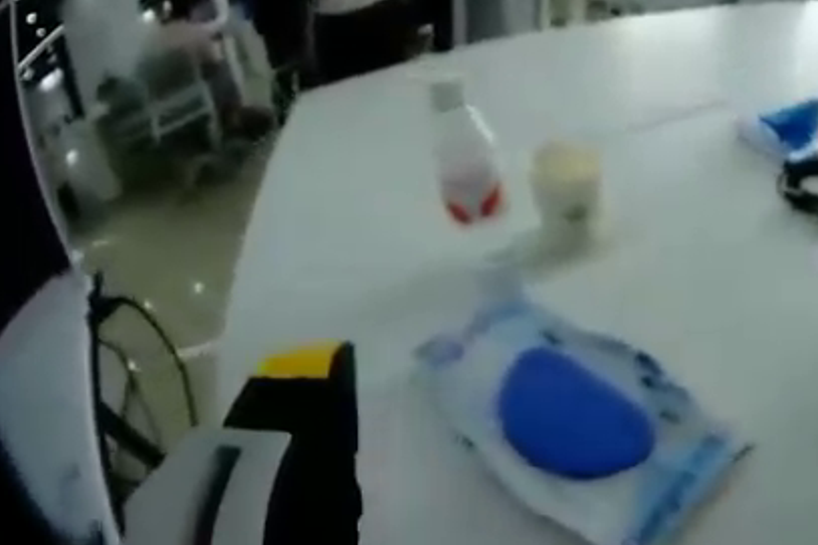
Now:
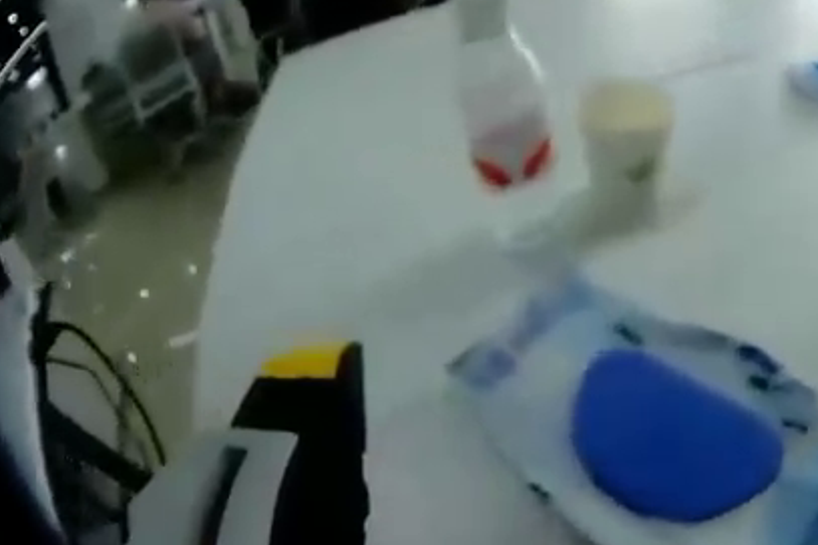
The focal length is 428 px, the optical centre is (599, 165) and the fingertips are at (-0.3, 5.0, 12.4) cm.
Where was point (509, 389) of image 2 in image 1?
[457, 369]
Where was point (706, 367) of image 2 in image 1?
[609, 366]
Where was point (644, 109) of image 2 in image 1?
[577, 166]
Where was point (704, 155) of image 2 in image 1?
[646, 199]
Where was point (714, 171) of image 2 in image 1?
[652, 213]
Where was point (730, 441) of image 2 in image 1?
[616, 424]
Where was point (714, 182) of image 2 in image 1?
[650, 221]
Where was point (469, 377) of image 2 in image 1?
[430, 359]
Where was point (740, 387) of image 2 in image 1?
[635, 384]
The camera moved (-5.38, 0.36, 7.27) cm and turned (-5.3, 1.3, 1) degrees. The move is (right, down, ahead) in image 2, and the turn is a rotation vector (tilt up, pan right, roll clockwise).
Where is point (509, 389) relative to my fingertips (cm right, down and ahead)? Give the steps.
Match in image 1: (457, 369)
Lens distortion: too large to triangulate
Depth ≈ 18.7 cm
Right of the camera ≈ -4.5 cm
Down from the camera ≈ 11.1 cm
Offset = (right, down, depth) - fingertips = (-4.5, 11.1, 18.7) - (-0.3, 5.0, 12.4) = (-4.2, 6.1, 6.3) cm
Is that point where the fingertips would close? no
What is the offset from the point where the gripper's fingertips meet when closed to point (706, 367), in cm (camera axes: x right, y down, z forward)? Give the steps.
Match in image 1: (609, 366)
Lens distortion: too large to triangulate
Depth ≈ 20.2 cm
Right of the camera ≈ 5.6 cm
Down from the camera ≈ 10.6 cm
Offset = (right, down, depth) - fingertips = (5.6, 10.6, 20.2) - (-0.3, 5.0, 12.4) = (5.9, 5.6, 7.8) cm
Is that point where the fingertips would close? no
